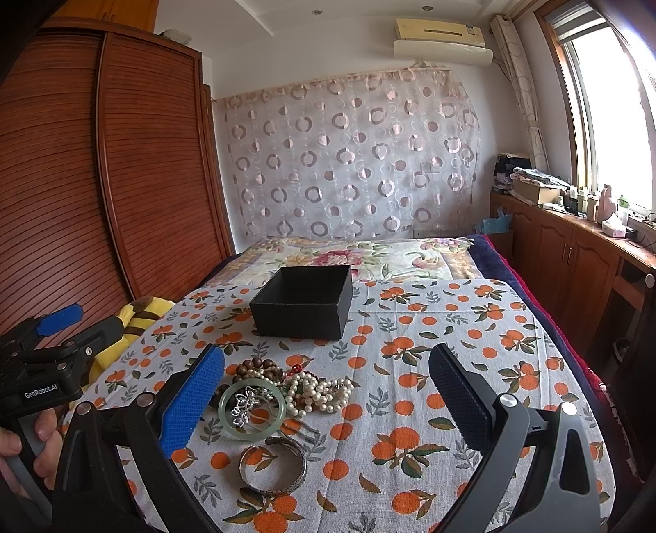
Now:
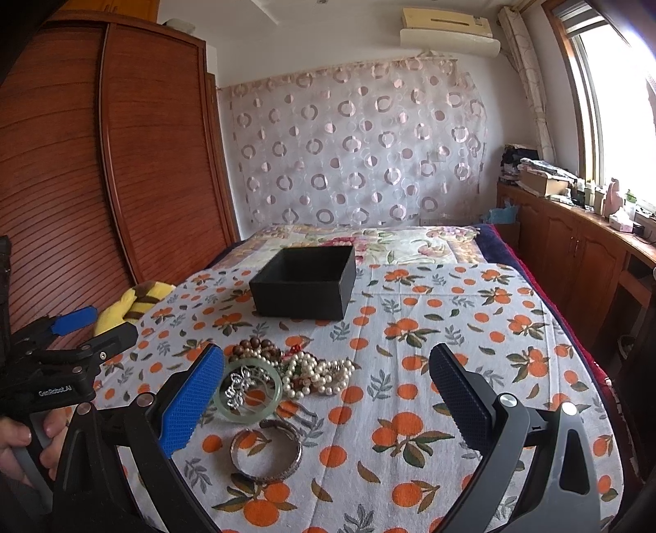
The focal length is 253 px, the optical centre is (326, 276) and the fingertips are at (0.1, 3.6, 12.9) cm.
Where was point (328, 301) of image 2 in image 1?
[326, 321]
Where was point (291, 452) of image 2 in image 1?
[296, 467]
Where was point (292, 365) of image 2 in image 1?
[294, 384]
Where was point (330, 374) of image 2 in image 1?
[331, 393]
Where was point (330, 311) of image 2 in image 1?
[328, 331]
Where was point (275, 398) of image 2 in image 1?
[279, 416]
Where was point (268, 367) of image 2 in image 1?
[271, 387]
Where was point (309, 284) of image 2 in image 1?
[308, 305]
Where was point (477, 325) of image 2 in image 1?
[471, 342]
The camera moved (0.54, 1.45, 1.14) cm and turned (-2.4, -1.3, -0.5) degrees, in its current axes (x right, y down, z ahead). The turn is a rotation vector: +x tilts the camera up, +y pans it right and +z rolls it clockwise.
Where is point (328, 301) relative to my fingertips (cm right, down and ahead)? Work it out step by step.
Match in image 1: (326, 321)
Lens distortion: small
Corrected for the turn = (326, 321) rotated by (2.4, 1.3, 0.5) degrees = (331, 310)
Disparity in y = 310 − 301 = 9 px, too small to triangulate
Depth by eye ≈ 31.5 cm
Right of the camera = (x − centre x) × depth / focal length = (328 − 326) × 31.5 / 253 = 0.2 cm
Down from the camera = (y − centre y) × depth / focal length = (301 − 276) × 31.5 / 253 = 3.1 cm
From the fingertips = (right, down, depth) − fingertips = (0.2, 3.1, 31.5) − (0.1, 3.6, 12.9) = (0.1, -0.5, 18.6) cm
Would the fingertips close on that exact spot? no
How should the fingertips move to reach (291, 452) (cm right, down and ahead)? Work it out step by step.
Match in image 1: (296, 467)
Lens distortion: noticeable, but triangulation still works here
Corrected for the turn = (296, 467) rotated by (2.4, 1.3, 0.5) degrees = (301, 450)
Disparity in x = 301 − 291 = 10 px
Pixels from centre = 301 − 326 = -25 px
Depth = (focal length × move right − pixels from centre × move ahead) / disparity = (253 × 0.54 − (-25) × 1.14) / 10 = (136.62 − (-28.5)) / 10 = 165.12 / 10 = 16.5 cm
Right of the camera ≈ -2.9 cm
Down from the camera ≈ 14.1 cm
From the fingertips = (right, down, depth) − fingertips = (-2.9, 14.1, 16.5) − (0.1, 3.6, 12.9) = (-3.0, 10.5, 3.6) cm
Would the fingertips close on that exact spot? no
